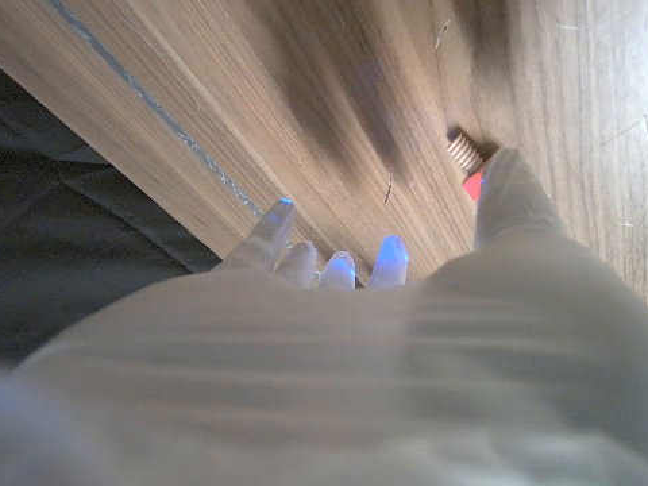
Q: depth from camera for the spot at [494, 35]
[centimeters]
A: 13.1
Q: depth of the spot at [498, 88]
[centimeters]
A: 14.5
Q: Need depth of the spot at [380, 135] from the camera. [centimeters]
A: 20.2
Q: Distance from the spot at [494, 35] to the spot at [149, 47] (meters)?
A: 0.253
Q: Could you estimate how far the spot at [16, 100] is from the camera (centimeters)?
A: 44.6
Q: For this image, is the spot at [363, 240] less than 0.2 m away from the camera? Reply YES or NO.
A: NO.
